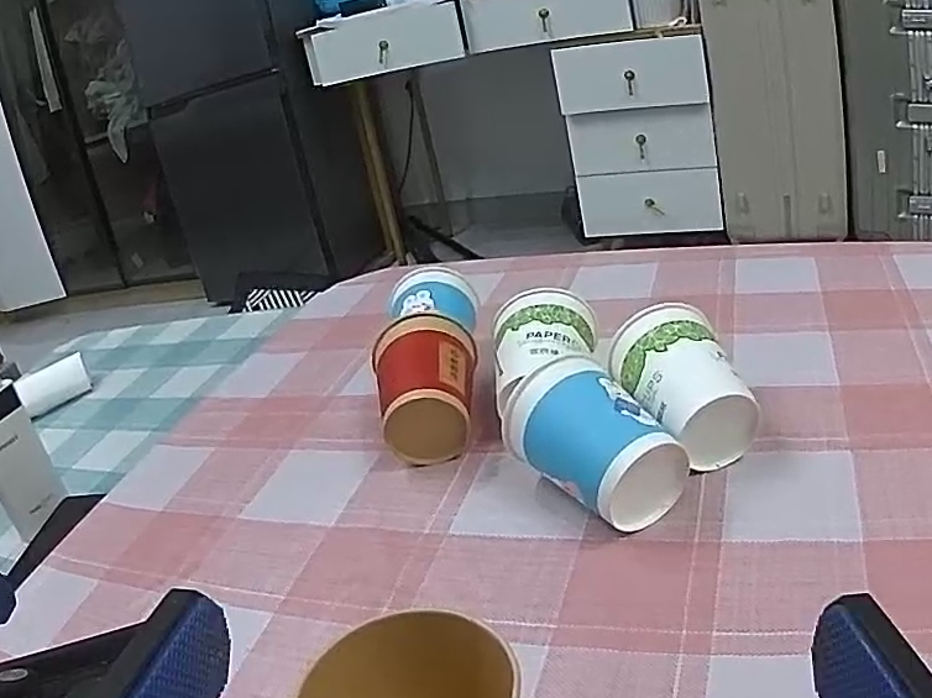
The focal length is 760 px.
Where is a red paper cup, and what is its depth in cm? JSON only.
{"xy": [427, 356], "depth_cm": 48.4}
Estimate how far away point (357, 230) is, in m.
2.180
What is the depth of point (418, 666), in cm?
25.7
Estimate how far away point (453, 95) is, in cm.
221.4
